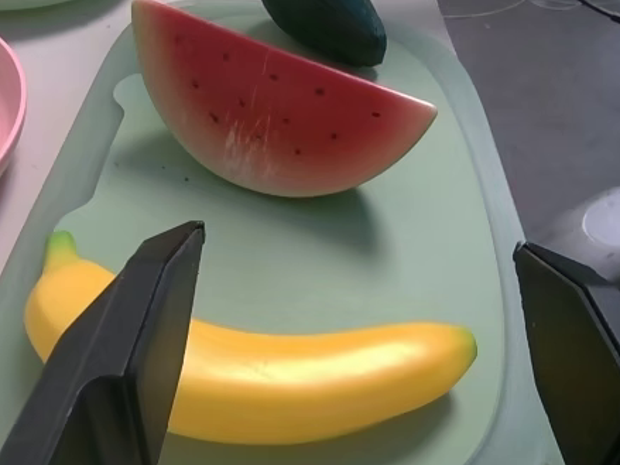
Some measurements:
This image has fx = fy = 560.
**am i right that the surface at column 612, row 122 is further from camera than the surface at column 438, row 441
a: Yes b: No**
a

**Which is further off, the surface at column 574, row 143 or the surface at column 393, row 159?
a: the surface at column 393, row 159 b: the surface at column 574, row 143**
b

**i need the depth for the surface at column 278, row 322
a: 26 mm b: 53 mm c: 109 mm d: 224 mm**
d

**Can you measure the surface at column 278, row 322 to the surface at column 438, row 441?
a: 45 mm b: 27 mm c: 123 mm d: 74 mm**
d

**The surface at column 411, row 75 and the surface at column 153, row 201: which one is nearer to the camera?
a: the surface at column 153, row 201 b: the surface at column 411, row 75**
a

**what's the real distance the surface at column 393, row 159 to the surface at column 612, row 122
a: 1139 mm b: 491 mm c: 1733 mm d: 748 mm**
c

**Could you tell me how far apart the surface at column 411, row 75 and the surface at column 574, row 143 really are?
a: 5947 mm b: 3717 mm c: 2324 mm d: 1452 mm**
d

